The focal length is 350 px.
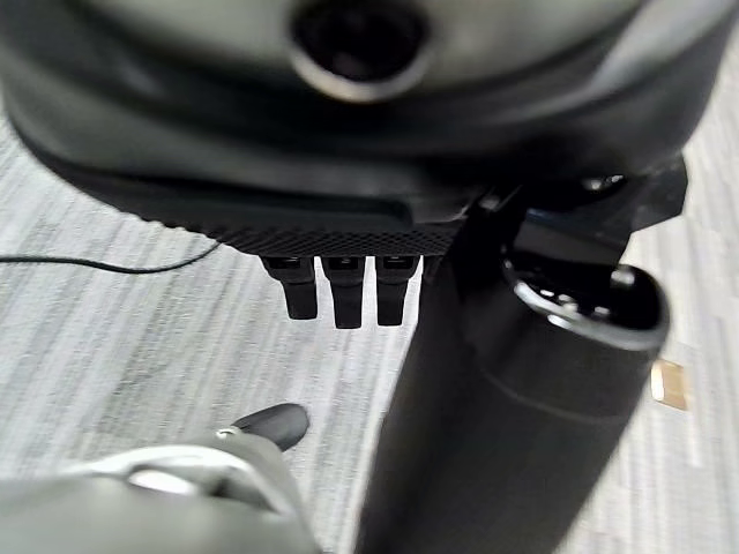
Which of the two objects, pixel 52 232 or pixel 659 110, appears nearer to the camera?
pixel 659 110

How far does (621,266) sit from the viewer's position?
0.231ft

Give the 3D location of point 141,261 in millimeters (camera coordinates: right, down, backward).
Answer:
(-410, -48, -586)

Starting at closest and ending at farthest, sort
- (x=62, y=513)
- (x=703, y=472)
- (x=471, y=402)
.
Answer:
(x=471, y=402)
(x=62, y=513)
(x=703, y=472)

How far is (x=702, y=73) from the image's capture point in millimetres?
49

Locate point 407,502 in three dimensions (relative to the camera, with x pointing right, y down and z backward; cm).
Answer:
(0.5, 5.3, -8.8)

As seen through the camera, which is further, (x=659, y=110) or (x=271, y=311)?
(x=271, y=311)

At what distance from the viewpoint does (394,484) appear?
9.1cm

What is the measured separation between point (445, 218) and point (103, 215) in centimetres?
72.1

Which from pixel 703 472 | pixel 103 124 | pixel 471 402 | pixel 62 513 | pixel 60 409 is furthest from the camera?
pixel 703 472

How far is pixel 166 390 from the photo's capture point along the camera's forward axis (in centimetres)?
54.9

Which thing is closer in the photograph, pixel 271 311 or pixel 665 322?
pixel 665 322

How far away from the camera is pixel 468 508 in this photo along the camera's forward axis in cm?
7.9

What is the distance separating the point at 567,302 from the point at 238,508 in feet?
0.664

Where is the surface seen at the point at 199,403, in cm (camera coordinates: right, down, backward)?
(-29.6, 17.9, -55.3)

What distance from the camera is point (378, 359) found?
0.635 metres

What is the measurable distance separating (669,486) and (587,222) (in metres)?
1.003

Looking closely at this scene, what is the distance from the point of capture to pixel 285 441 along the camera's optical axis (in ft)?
1.696

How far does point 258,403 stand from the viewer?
22.52 inches

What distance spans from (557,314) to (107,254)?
2.342ft

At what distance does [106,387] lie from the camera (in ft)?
1.747

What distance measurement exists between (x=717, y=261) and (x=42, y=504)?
1393mm

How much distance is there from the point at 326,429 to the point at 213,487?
0.401m
